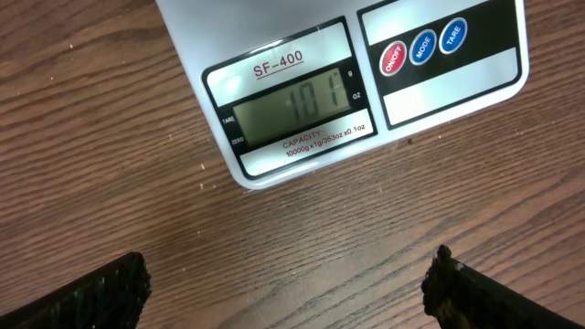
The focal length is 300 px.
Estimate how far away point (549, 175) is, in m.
0.167
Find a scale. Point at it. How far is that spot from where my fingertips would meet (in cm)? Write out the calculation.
Where the fingertips would meet: at (291, 270), depth ≈ 9.5 cm
Scale: at (266, 28), depth ≈ 12.8 cm
Ahead = object depth − fingertip depth = 12.8 − 9.5 = 3.3 cm
Right of the fingertips ≈ -1.1 cm
Down from the fingertips ≈ -9.3 cm
Distance = √(ahead² + right² + down²) = √(3.3² + (-1.1)² + (-9.3)²) = 9.9 cm
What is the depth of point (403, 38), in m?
0.132
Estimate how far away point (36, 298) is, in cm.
17.1
